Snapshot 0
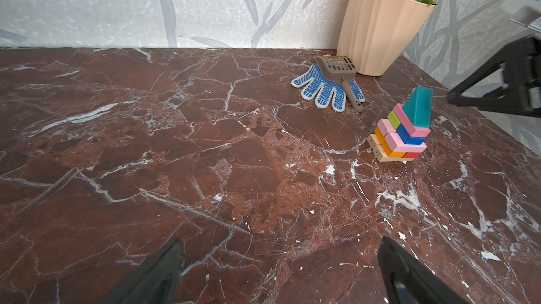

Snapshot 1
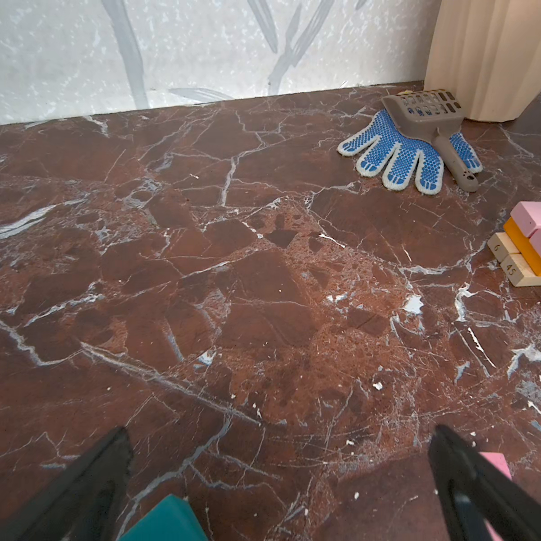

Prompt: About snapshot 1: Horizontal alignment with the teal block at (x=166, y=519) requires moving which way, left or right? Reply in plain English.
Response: Left for the teal block at (x=166, y=519).

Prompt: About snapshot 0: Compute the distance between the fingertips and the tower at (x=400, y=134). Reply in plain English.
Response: Approximately 32cm.

